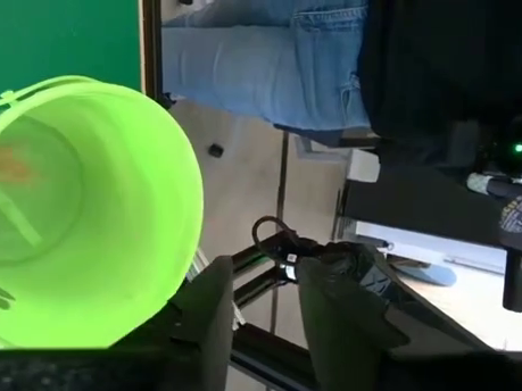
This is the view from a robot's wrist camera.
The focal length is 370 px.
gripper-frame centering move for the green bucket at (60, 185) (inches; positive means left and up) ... 5.8, -1.0
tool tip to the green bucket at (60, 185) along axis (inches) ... 7.1
